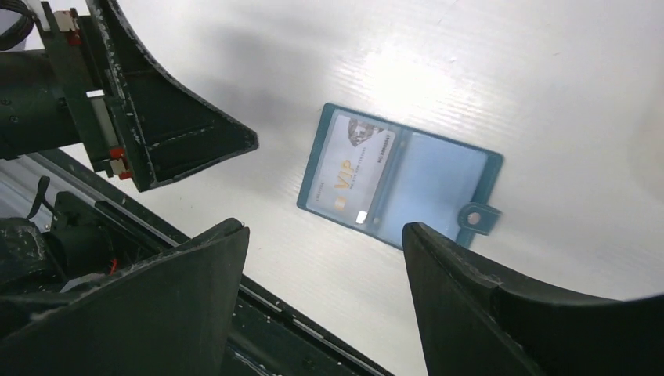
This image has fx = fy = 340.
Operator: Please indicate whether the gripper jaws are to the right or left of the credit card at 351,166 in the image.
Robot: Left.
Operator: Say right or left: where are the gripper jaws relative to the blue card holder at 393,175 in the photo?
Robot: Left.
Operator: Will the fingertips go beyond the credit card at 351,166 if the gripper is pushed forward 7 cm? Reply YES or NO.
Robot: NO.
